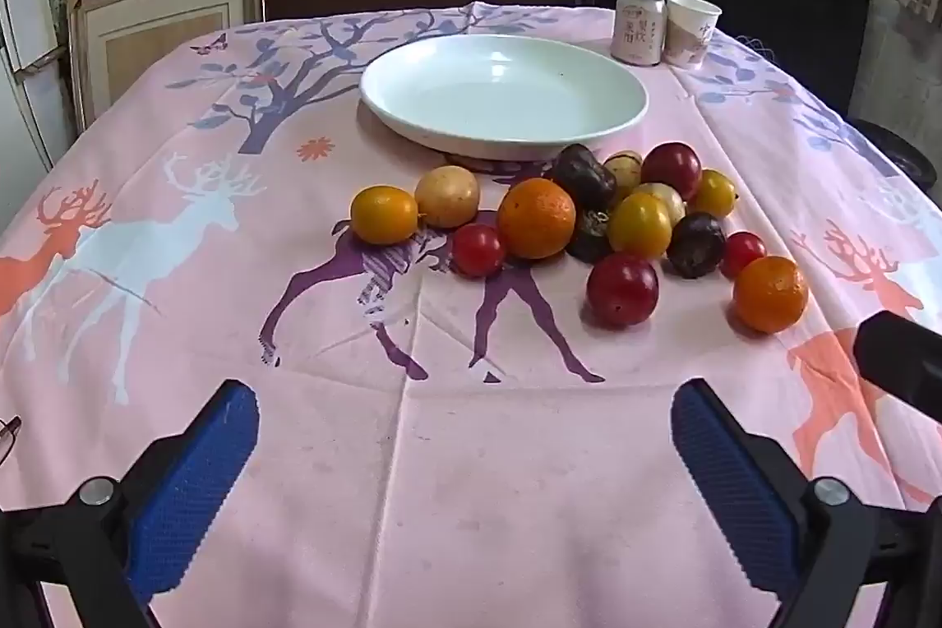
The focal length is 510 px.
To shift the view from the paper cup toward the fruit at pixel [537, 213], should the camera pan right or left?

Left.

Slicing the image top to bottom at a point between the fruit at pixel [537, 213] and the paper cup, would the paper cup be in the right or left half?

Right.

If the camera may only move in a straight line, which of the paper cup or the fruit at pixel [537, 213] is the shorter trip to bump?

The fruit.

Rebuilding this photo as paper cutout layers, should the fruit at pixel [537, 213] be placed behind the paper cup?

No.

